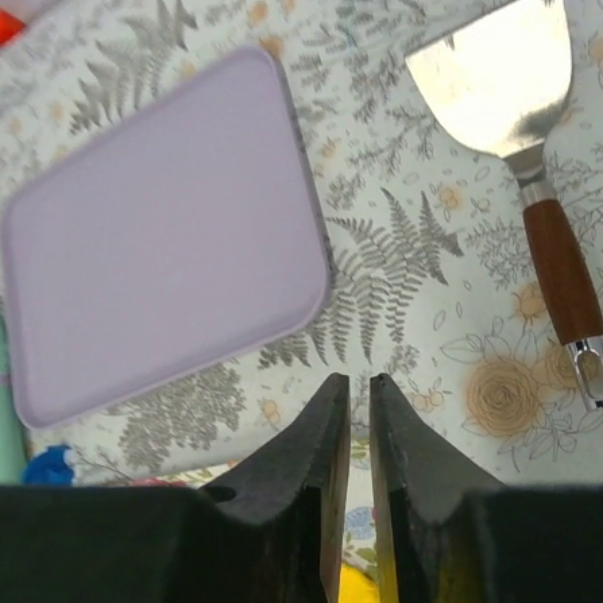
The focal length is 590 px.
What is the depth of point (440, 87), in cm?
34.0
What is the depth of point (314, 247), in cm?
38.5
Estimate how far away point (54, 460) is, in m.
0.454
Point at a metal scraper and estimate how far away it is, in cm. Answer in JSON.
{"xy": [489, 72], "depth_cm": 33.0}
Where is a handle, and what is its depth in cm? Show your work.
Pixel: (556, 255)
Edges: (538, 201), (584, 338)
Size in the image = √((584 − 538)² + (338 − 201)²) = 145 px
Actual size ≈ 7.5 cm
Distance from the camera = focal length × actual size / size in the image = 590 × 7.5 / 145 = 30.5 cm
